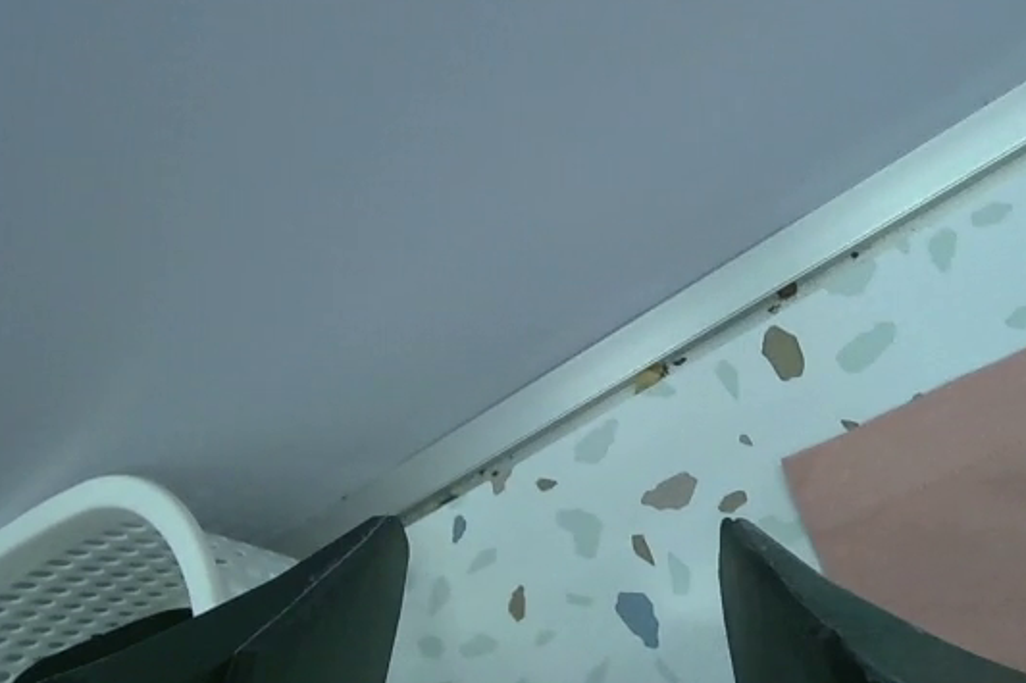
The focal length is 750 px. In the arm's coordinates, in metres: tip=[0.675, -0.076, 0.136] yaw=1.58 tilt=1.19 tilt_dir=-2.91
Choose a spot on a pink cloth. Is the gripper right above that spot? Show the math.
Pink cloth: at (1019, 510)
Going straight down, the gripper lands at: (738, 575)
Gap right in the image ≈ 0.083 m
Gap up in the image ≈ 0.014 m
Image right, in the arm's axes = (cos(yaw), sin(yaw)) = (cos(1.58), sin(1.58)) = (-0.009, 1.000)
Image up, in the arm's axes = (-sin(yaw), cos(yaw)) = (-1.000, -0.009)
Move = gap right × image right + gap up × image up = 0.083 × (-0.009, 1.000) + 0.014 × (-1.000, -0.009) = (-0.015, 0.083) m
Target = tip + move = (0.675, -0.076) + (-0.015, 0.083) = (0.660, 0.007) m
Distance to move = √((-0.015)² + 0.083²) = 0.084 m
Lined up (within 0.02 m)? 0.084 ≥ 0.02, so no
